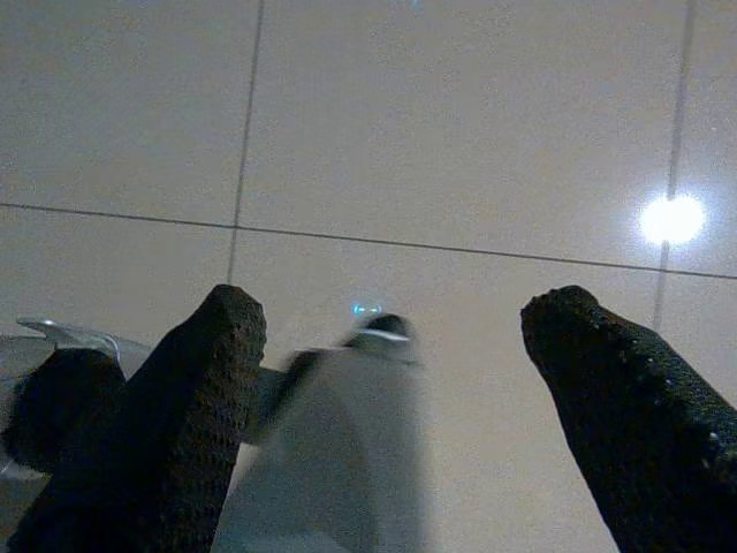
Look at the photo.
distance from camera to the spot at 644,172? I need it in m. It's 0.640 metres away.
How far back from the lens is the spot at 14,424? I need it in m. Close to 0.299 metres.
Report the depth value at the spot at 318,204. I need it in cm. It's about 64.8 centimetres away.
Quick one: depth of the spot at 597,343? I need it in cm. Roughly 7.6 centimetres from the viewpoint.
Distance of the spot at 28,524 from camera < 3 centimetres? No
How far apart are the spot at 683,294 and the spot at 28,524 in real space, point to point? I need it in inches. Best guess: 29.7 inches.
